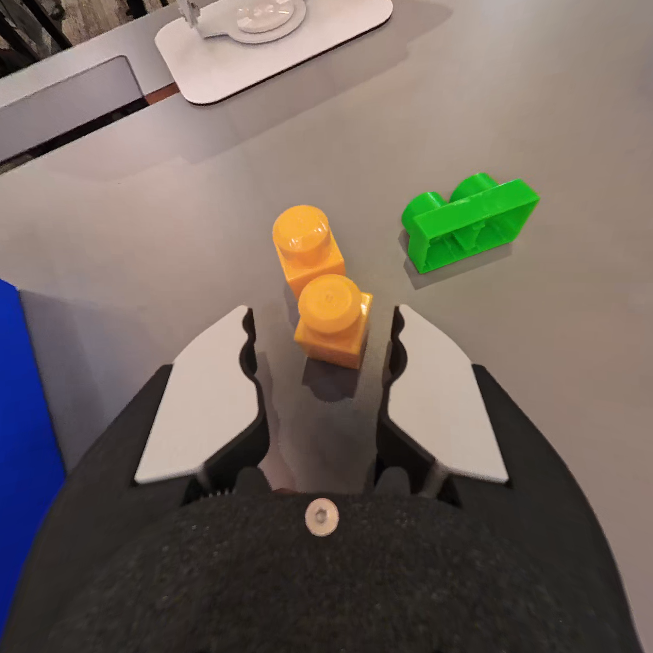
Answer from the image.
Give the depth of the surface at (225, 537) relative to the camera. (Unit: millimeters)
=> 47 mm or so.
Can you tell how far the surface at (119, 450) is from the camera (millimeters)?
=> 64 mm from the camera.
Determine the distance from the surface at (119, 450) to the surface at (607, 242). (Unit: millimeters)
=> I'd say 253 mm.
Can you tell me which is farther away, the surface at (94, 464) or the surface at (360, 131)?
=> My answer is the surface at (360, 131).
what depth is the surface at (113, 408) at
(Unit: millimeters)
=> 168 mm from the camera.
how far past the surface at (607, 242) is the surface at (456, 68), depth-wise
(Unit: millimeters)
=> 68 mm more distance.
